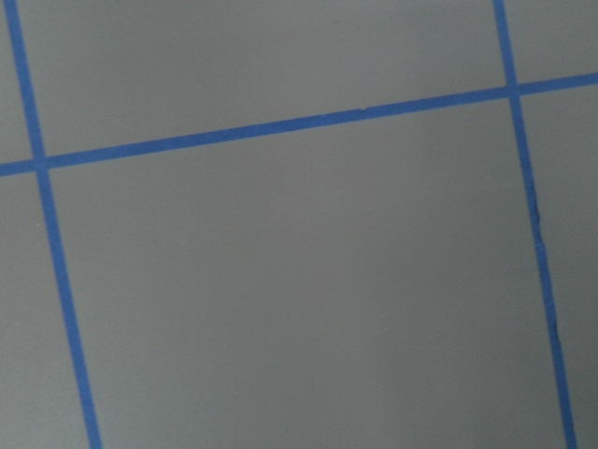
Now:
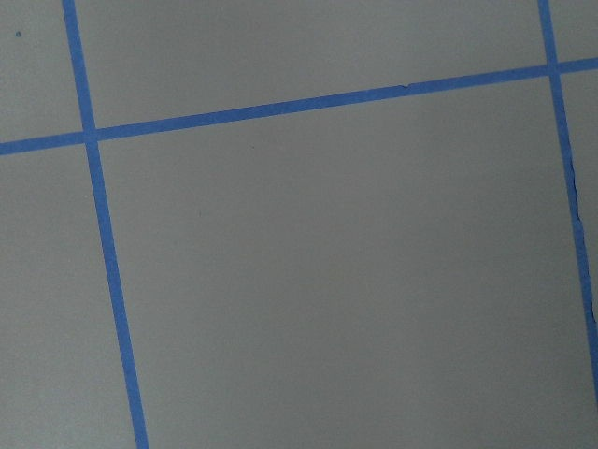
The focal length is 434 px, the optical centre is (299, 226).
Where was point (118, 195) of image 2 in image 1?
[70, 223]
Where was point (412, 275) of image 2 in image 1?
[373, 301]
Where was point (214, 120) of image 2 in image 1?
[168, 146]
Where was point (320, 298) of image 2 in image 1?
[279, 326]
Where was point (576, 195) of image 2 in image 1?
[537, 218]
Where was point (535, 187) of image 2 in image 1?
[496, 210]
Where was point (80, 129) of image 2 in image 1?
[30, 157]
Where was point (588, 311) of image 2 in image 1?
[552, 334]
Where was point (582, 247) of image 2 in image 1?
[545, 270]
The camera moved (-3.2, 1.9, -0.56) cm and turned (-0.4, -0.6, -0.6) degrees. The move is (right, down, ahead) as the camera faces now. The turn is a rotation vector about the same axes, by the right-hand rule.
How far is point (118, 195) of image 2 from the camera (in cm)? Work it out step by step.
Same point in image 1: (70, 223)
Lens distortion: small
Corrected for the turn = (70, 223) rotated by (0.4, 0.6, 0.6) degrees = (76, 218)
Shift in x = 76 - 118 = -42 px
Pixels from centre = 76 - 299 = -223 px
Depth = (focal length * move right - pixels from centre * move ahead) / shift = (434 * (-3.2) - (-223) * (-0.56)) / (-42) = (-1388.8 - 124.88) / (-42) = -1513.68 / (-42) = 36.0 cm
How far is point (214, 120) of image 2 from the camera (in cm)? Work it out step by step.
Same point in image 1: (168, 146)
Lens distortion: small
Corrected for the turn = (168, 146) rotated by (0.4, 0.6, 0.6) degrees = (174, 142)
Shift in x = 174 - 214 = -40 px
Pixels from centre = 174 - 299 = -125 px
Depth = (focal length * move right - pixels from centre * move ahead) / shift = (434 * (-3.2) - (-125) * (-0.56)) / (-40) = (-1388.8 - 70) / (-40) = -1458.8 / (-40) = 36.5 cm
